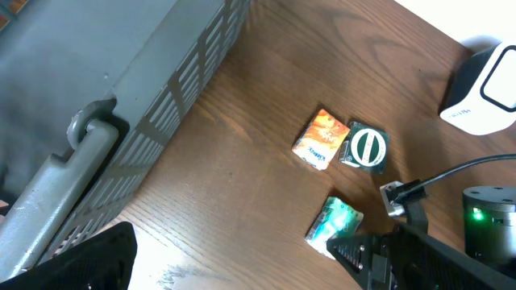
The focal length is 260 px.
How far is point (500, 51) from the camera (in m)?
0.378
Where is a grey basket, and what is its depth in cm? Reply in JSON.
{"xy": [158, 76], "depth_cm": 17.6}
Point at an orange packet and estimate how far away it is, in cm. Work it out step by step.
Pixel: (318, 144)
Edges: (306, 161), (336, 119)
Apparent size = √((336 - 306)² + (161 - 119)²) = 52 px
Physical size ≈ 7.6 cm
Distance = focal length · physical size / apparent size = 260 · 7.6 / 52 = 38.0 cm
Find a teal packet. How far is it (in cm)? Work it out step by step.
Pixel: (337, 221)
Edges: (319, 252), (347, 205)
Apparent size = √((347 - 319)² + (252 - 205)²) = 55 px
Physical size ≈ 7.5 cm
Distance = focal length · physical size / apparent size = 260 · 7.5 / 55 = 35.5 cm
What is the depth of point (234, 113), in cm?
38.7
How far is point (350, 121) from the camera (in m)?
0.416
